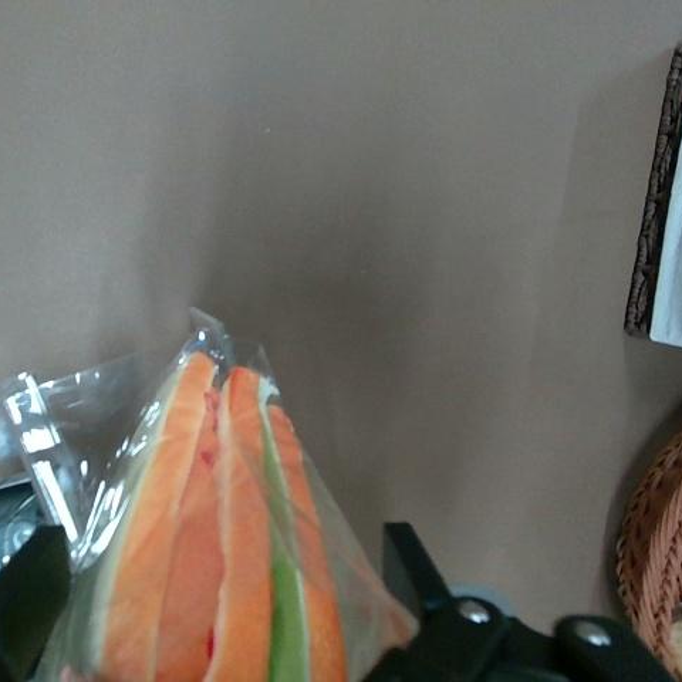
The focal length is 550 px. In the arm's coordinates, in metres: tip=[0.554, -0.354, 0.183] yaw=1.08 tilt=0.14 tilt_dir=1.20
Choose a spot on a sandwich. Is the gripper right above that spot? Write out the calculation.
Sandwich: at (232, 570)
Spot straight below the gripper: (230, 529)
Offset right in the image ≈ -0.001 m
Offset up in the image ≈ -0.002 m
Image right, in the arm's axes = (cos(yaw), sin(yaw)) = (cos(1.08), sin(1.08)) = (0.471, 0.882)
Image up, in the arm's axes = (-sin(yaw), cos(yaw)) = (-0.882, 0.471)
Move = offset right × image right + offset up × image up = -0.001 × (0.471, 0.882) + (-0.002) × (-0.882, 0.471) = (0.001, -0.002) m
Goal = tip + move = (0.554, -0.354) + (0.001, -0.002) = (0.555, -0.356) m
Length of the move = √(0.001² + (-0.002)²) = 0.002 m
Lined up (within 0.02 m)? 0.002 < 0.02, so yes
